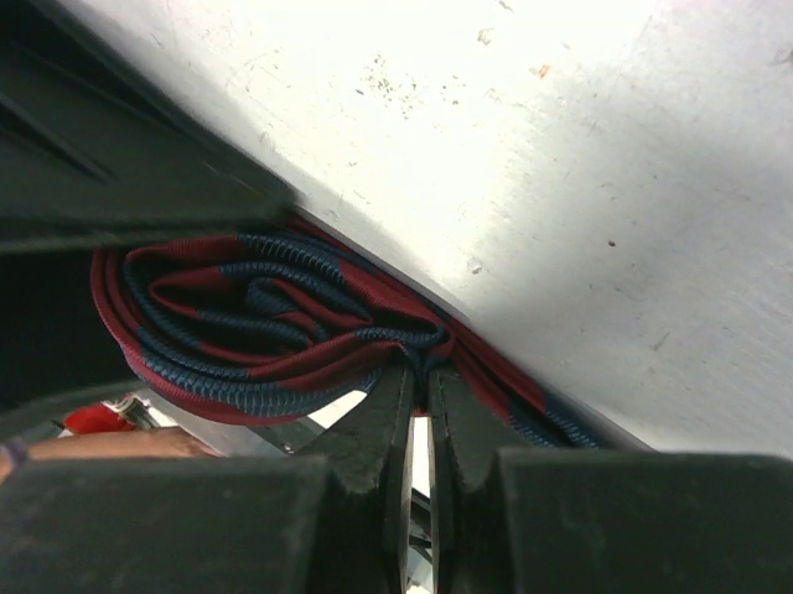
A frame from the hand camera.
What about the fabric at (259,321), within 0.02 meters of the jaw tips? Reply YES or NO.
NO
